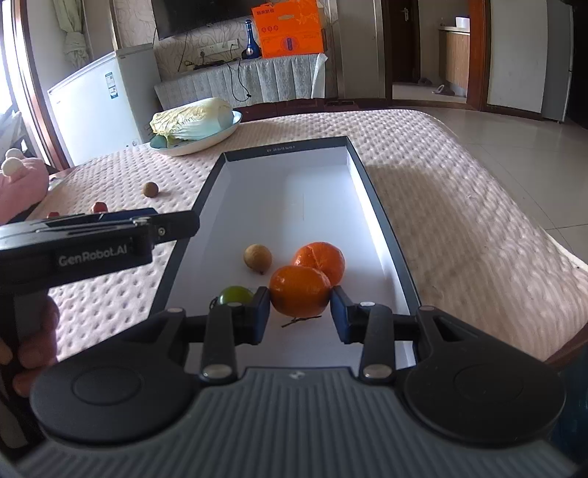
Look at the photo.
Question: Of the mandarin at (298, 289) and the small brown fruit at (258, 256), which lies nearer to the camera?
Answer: The mandarin.

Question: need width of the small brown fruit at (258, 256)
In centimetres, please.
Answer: 2.4 centimetres.

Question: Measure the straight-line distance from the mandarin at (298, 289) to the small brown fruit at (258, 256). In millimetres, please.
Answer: 95 millimetres.

